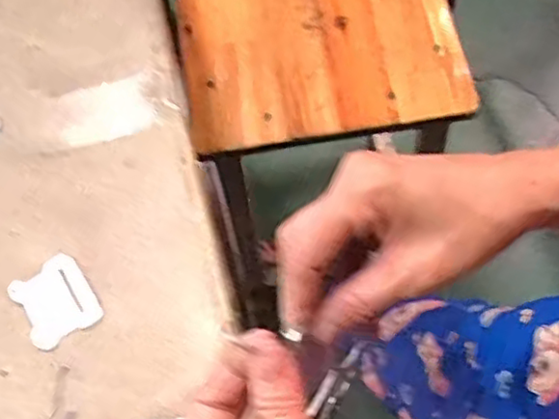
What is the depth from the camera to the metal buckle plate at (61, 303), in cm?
44.1
